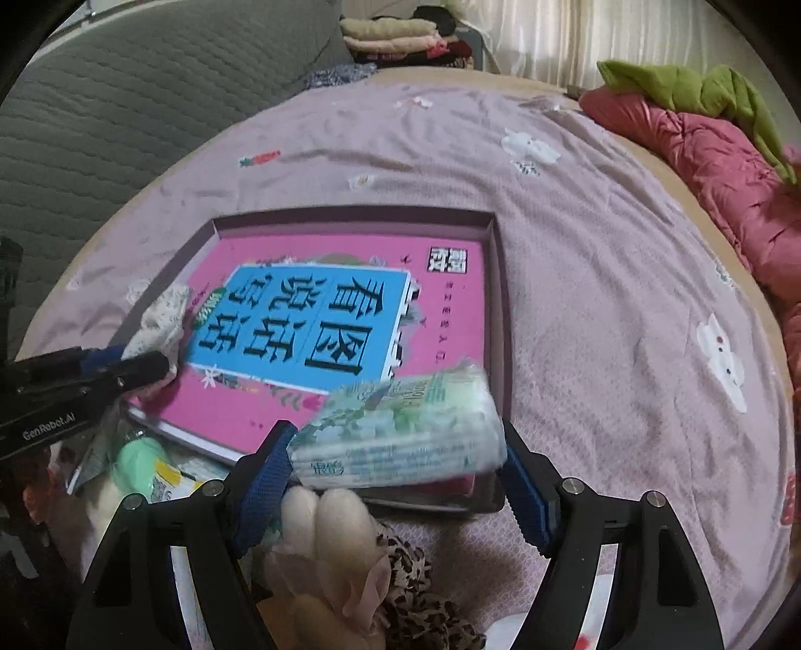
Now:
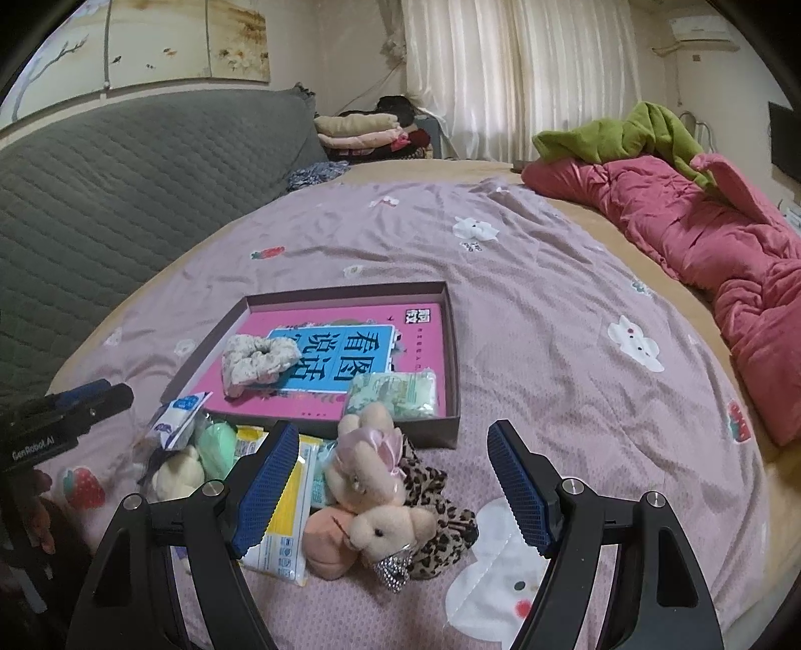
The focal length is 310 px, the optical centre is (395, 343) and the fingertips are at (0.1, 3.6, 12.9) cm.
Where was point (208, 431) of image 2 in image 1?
[126, 450]
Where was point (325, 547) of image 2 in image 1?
out of view
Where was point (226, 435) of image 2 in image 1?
[144, 461]
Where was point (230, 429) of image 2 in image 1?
[148, 453]
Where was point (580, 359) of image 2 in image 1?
[669, 376]
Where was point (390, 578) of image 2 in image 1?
out of view
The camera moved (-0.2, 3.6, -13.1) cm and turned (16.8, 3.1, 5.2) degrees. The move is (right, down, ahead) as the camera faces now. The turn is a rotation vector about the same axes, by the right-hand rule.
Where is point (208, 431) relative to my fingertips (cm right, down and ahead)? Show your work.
Same point in image 1: (126, 450)
Lens distortion: too large to triangulate
Depth by eye ≈ 21.8 cm
Right of the camera ≈ -15.6 cm
Down from the camera ≈ 7.4 cm
Offset = (right, down, depth) − fingertips = (-15.6, 7.4, 21.8) − (0.1, 3.6, 12.9) = (-15.7, 3.8, 8.9) cm
Between the fingers? no
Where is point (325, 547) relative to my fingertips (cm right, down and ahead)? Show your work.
Same point in image 1: out of view, so can't triangulate
Depth by eye ≈ 15.4 cm
Right of the camera ≈ -4.2 cm
Down from the camera ≈ 12.3 cm
Offset = (right, down, depth) − fingertips = (-4.2, 12.3, 15.4) − (0.1, 3.6, 12.9) = (-4.3, 8.7, 2.5) cm
Between the fingers? no
